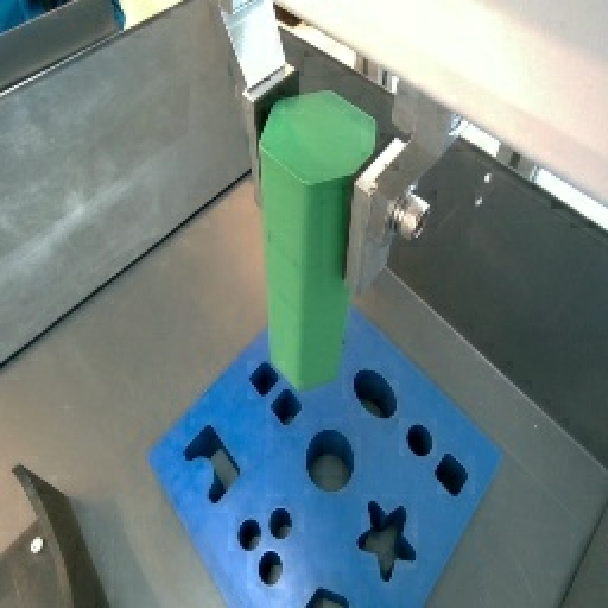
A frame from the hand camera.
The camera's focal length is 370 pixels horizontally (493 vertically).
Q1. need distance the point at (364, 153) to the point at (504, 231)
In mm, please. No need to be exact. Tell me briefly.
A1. 297 millimeters

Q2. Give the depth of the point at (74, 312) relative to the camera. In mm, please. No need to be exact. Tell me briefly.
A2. Looks like 482 millimeters.

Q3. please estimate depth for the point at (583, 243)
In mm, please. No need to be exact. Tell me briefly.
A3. Close to 303 millimeters.

